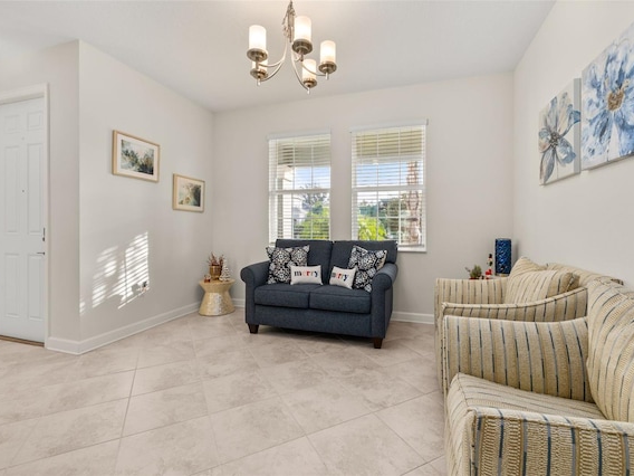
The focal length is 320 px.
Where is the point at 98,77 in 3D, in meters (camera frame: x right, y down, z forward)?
(-2.05, -1.51, 3.05)

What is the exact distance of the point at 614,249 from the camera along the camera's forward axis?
165 centimetres

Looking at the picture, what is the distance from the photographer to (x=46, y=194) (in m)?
2.98

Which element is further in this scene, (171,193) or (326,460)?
(171,193)

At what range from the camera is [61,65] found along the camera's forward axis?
294 centimetres

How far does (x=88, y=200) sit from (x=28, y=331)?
151cm

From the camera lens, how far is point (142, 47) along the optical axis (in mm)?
3003

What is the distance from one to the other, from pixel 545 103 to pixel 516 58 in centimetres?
92

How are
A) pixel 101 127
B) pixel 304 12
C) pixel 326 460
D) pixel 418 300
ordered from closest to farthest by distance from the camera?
pixel 326 460 → pixel 304 12 → pixel 101 127 → pixel 418 300

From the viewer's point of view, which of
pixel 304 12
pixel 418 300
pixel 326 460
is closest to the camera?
pixel 326 460

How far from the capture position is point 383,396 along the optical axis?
80.8 inches

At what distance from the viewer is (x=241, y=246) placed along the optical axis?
4.52 m

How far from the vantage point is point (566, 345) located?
1.25 meters

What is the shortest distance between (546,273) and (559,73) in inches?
61.4

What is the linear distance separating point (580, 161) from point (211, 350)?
3.13 m

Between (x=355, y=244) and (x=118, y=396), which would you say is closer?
(x=118, y=396)

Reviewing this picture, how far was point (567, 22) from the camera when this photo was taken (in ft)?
6.97

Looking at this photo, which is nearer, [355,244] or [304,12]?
[304,12]

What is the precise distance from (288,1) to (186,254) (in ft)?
10.0

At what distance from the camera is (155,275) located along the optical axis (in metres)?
3.71

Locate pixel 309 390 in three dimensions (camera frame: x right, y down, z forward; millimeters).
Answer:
(-46, 1026, 2142)

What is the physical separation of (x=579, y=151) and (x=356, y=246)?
6.98ft

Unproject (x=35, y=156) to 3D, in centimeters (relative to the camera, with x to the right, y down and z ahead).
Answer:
(-275, -79, 318)
